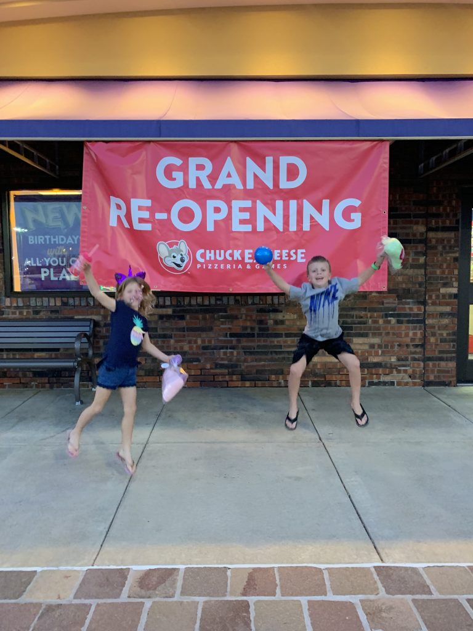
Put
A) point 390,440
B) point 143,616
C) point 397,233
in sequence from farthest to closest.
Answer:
point 397,233
point 390,440
point 143,616

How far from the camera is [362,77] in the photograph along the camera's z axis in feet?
17.8

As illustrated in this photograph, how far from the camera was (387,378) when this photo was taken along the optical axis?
20.0 ft

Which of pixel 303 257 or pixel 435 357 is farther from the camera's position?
pixel 435 357

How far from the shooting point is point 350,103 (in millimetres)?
4688

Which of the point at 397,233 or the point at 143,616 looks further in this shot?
the point at 397,233

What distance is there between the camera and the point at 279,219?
4617 mm

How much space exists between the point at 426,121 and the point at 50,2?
13.7 ft

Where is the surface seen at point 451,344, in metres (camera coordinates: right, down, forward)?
(2.65, 0.35, 6.07)

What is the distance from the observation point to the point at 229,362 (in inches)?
241

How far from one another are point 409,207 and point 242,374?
113 inches

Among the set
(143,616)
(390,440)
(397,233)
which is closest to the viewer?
(143,616)

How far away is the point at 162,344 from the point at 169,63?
323 cm

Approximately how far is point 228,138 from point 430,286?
10.7 ft

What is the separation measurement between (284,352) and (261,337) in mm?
345

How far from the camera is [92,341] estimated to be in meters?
6.06

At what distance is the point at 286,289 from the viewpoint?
4.46 m

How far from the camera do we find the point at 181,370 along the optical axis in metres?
3.82

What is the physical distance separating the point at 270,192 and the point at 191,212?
2.47 feet

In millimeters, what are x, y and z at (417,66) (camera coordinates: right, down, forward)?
(1982, -2725, 5391)

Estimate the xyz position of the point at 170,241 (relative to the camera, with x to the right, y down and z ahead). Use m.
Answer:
(-0.62, -0.69, 4.60)

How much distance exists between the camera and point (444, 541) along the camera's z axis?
2900 millimetres
